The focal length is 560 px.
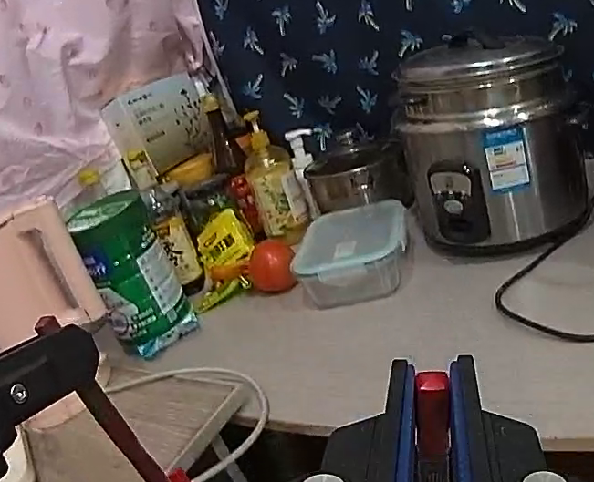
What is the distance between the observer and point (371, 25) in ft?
3.15

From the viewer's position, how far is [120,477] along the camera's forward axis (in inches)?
19.94

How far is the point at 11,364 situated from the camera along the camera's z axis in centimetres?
15.5

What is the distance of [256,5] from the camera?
1.05 m

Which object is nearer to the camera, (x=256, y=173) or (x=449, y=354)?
(x=449, y=354)

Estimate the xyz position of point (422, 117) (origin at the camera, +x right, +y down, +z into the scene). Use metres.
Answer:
(0.155, -0.158, 0.691)

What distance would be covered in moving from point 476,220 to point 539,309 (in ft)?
0.50

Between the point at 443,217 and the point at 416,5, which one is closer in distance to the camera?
the point at 443,217

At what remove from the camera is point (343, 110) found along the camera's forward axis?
110.0cm

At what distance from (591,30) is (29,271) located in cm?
87.3

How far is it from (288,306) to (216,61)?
2.053 ft

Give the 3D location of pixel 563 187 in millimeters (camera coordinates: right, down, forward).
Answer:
(339, -70, 666)

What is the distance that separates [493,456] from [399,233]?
65.6cm

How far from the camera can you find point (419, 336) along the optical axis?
611 mm

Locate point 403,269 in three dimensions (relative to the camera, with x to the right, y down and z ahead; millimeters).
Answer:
(148, 39, 775)

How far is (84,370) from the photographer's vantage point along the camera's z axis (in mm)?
175

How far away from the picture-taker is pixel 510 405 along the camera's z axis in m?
0.46

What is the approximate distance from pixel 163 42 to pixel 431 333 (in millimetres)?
797

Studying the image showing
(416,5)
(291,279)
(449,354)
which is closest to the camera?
(449,354)

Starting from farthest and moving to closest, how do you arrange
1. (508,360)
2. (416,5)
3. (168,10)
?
(168,10), (416,5), (508,360)

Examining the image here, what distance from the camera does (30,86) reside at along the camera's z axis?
832 mm

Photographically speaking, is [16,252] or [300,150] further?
[300,150]

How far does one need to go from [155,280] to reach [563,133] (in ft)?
1.89
